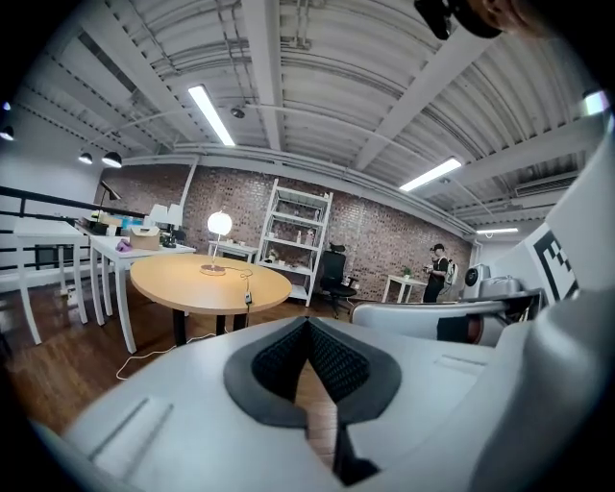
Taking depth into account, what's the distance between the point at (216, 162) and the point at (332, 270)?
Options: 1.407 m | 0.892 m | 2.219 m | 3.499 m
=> 3.499 m
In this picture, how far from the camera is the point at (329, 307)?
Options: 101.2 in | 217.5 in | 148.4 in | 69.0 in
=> 101.2 in
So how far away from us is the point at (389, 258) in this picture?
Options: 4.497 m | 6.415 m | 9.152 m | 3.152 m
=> 3.152 m
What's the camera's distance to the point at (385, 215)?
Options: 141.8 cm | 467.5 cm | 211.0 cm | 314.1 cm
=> 314.1 cm
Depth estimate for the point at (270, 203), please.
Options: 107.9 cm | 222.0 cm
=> 222.0 cm
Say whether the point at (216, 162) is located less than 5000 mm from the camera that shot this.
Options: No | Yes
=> Yes
